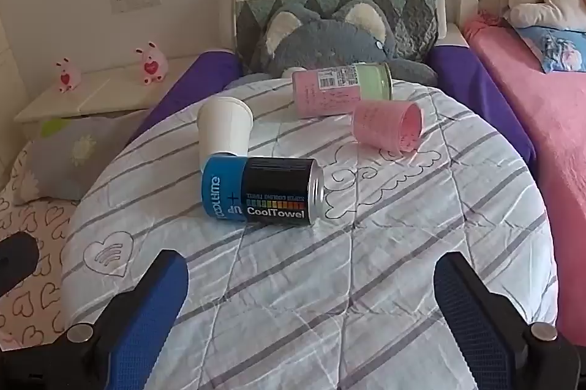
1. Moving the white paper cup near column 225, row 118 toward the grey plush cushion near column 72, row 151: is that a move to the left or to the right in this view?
Left
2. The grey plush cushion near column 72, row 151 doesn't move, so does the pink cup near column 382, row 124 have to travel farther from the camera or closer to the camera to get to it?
Farther
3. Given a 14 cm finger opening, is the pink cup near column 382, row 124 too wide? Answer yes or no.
No
